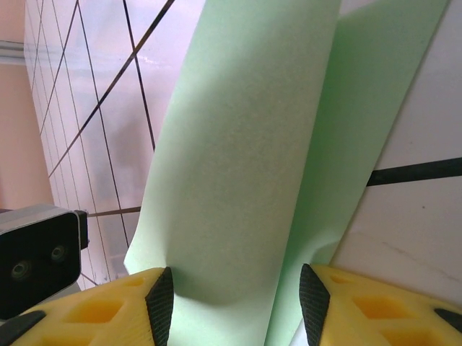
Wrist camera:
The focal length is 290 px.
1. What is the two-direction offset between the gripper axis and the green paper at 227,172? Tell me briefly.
Roughly 3 mm left and 34 mm up.
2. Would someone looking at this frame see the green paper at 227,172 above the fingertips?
Yes.
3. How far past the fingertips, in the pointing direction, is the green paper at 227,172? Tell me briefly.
About 12 mm along the axis.
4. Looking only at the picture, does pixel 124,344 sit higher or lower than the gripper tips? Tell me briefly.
Pixel 124,344 is lower in the picture.
